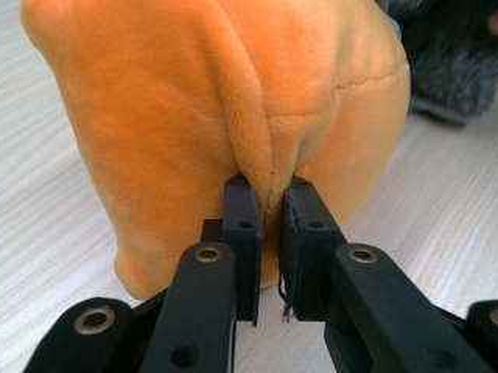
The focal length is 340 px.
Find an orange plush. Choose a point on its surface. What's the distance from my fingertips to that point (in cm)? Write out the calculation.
Where the fingertips would meet: pixel (267, 205), depth: about 11.2 cm
Orange plush: pixel (218, 101), depth: about 9.1 cm
Ahead = object depth - fingertip depth = 9.1 - 11.2 = -2.1 cm
Right of the fingertips: about -1.5 cm
Down from the fingertips: about -2.9 cm
Total distance = sqrt(ahead^2 + right^2 + down^2) = sqrt((-2.1)^2 + (-1.5)^2 + (-2.9)^2) = 3.9 cm
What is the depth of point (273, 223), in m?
0.100
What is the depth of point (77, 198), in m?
0.179
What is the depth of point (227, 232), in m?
0.077
